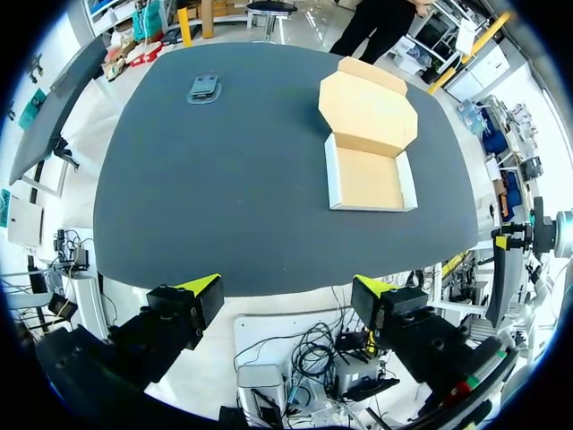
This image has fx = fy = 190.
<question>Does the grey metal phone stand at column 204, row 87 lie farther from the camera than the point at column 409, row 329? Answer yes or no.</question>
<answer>yes</answer>
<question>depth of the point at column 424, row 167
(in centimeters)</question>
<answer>Its depth is about 42.2 centimeters.</answer>
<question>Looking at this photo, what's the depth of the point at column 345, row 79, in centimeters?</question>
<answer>That's 29.6 centimeters.</answer>
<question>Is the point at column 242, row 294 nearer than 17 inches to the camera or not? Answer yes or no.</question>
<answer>yes</answer>
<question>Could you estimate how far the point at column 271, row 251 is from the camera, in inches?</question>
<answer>The depth is 12.1 inches.</answer>
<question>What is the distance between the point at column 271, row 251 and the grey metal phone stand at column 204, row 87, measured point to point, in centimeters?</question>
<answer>roughly 38.6 centimeters</answer>
